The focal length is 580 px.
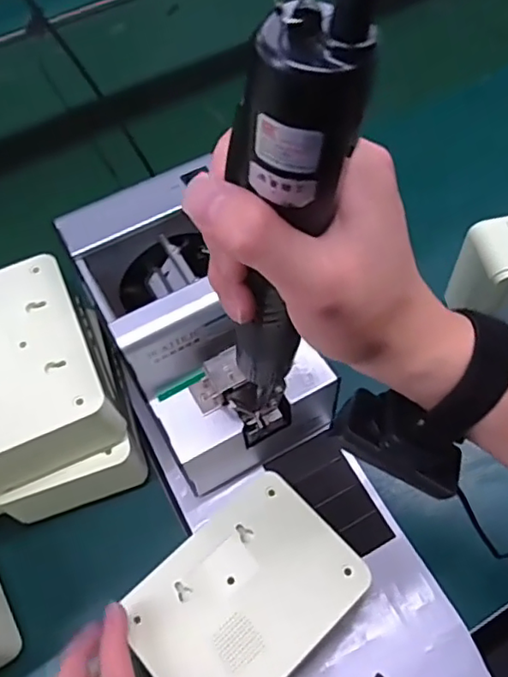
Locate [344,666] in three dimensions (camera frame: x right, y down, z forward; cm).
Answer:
(6.1, 22.2, 38.0)

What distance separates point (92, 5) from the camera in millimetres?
748

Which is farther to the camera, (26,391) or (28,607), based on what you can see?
(28,607)

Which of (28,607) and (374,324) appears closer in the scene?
(374,324)

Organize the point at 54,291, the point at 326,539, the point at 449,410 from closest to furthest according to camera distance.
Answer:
the point at 449,410 → the point at 326,539 → the point at 54,291

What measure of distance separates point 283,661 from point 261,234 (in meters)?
0.27

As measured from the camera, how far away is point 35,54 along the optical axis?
2.466 ft

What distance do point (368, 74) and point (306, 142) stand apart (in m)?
0.03

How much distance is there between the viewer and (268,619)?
35.2cm

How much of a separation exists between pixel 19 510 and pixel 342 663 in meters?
0.25

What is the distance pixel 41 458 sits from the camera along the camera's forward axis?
38.6 cm

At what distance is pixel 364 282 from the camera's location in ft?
0.72

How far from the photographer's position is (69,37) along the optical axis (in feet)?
2.44

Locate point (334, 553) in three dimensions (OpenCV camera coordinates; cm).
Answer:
(5.2, 13.9, 36.7)

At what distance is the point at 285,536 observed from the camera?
1.230ft

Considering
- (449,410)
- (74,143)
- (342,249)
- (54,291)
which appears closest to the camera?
(342,249)

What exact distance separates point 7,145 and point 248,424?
1.532 feet

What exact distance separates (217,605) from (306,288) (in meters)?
0.24

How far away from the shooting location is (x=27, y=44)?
2.454 ft

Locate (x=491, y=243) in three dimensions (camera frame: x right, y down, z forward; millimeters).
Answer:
(175, -69, 428)

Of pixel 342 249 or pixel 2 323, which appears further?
pixel 2 323

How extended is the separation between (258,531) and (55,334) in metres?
0.19

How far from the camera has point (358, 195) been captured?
0.23 m
